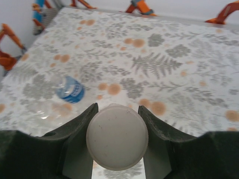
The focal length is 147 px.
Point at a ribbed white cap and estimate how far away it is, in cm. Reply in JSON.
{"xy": [117, 137], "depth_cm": 9.2}
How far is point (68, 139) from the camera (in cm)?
6.5
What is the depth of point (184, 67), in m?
0.44
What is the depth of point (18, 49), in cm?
69.8
